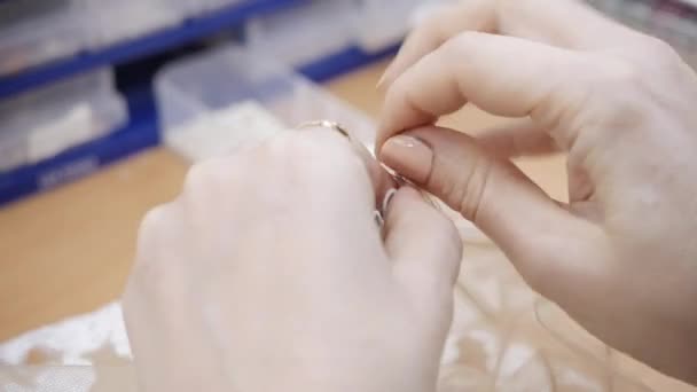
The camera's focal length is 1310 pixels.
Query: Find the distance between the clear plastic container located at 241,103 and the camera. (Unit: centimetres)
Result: Approximately 83.9 cm
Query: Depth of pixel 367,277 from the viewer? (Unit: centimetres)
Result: Approximately 43.3 cm
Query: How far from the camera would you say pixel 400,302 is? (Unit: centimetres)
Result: Approximately 43.4 cm
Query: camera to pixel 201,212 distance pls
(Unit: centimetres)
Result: Approximately 46.9 cm
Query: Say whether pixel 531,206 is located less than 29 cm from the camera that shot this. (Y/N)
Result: N
